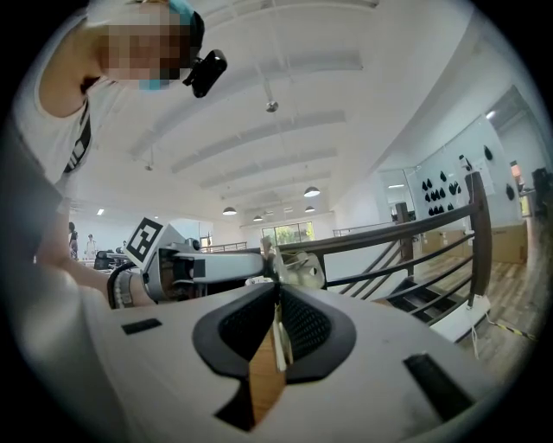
Looking at this photo, what's the depth of pixel <263, 155>, in feet?

It's roughly 13 ft from the lens.

Does pixel <394, 248> appear closer to the camera than pixel <316, 120> in this picture?

Yes

Depth check: is pixel <311, 156> in front of pixel <393, 261> from the camera's point of view?

No

Where along the depth axis is pixel <330, 153>, counting from the camera, in feet?

13 ft or so.

Pixel <253, 138> is how far from the camera, in feet?

Maybe 10 ft.

Pixel <394, 248> to pixel <311, 156>, how far, in feet?

They're about 12 ft apart.

Estimate the real-world distance between pixel <330, 153> and pixel <253, 138>. I need it in feet.

Estimated: 9 ft.

